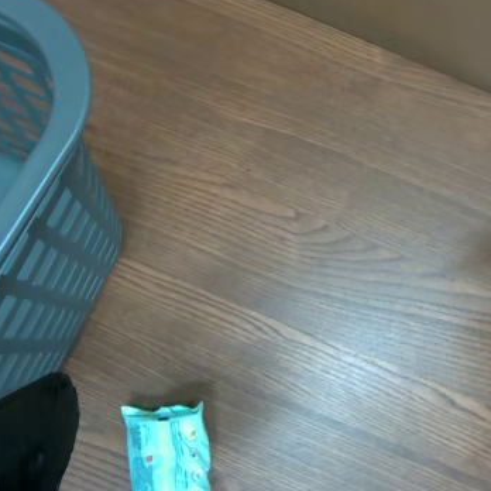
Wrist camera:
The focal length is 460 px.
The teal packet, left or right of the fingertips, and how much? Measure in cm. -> 13.2 left
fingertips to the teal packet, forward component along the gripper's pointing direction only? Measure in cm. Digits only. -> 22.2
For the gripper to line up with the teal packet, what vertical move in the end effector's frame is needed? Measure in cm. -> 26.6 down
